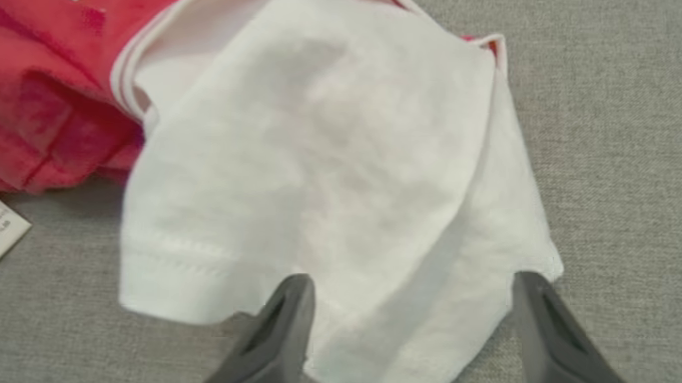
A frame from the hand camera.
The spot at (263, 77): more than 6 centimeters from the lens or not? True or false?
True.

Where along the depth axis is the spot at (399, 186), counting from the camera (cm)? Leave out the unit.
11.9

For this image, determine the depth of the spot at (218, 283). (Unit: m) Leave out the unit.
0.114

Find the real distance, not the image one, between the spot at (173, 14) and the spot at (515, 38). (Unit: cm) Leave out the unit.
14.3

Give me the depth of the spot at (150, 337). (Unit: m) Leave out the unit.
0.166

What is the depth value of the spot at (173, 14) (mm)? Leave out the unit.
119

